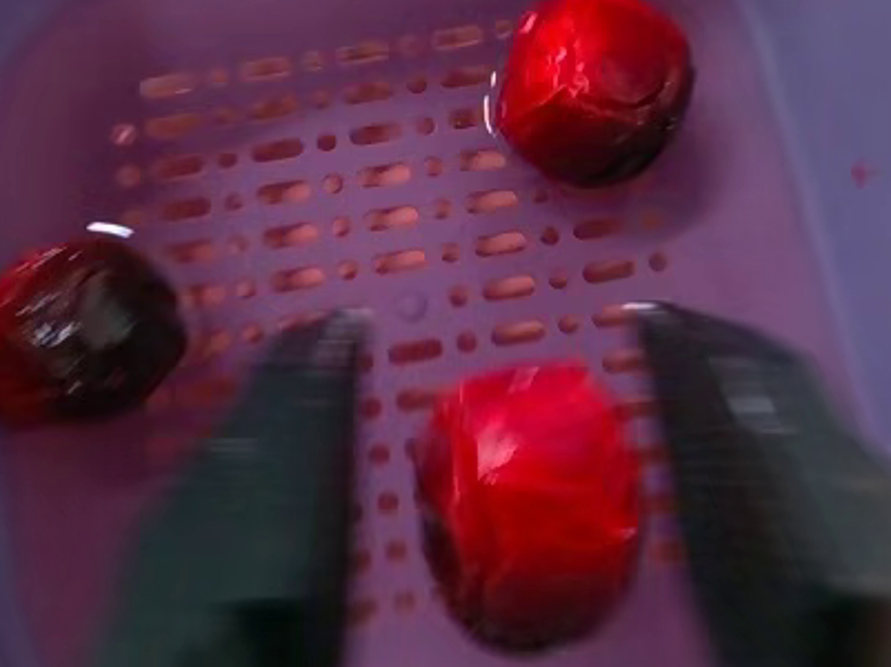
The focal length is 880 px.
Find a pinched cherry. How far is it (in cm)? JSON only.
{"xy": [72, 336], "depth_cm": 12.8}
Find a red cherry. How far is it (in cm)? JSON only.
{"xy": [598, 76], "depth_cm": 13.7}
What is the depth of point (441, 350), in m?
0.150
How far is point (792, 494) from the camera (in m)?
0.064
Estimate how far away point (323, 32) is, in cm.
15.9
